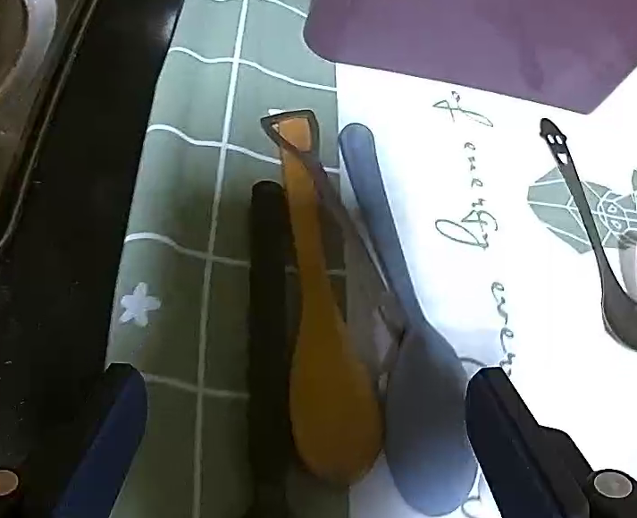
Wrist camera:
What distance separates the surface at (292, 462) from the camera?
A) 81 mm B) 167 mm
B
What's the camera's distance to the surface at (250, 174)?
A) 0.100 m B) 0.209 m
B
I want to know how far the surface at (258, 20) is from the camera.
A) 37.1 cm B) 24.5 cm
B
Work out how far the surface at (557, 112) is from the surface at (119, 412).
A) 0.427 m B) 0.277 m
B
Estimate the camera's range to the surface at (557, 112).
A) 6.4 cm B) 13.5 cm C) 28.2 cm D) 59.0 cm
C
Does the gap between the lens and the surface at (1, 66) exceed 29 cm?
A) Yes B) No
B
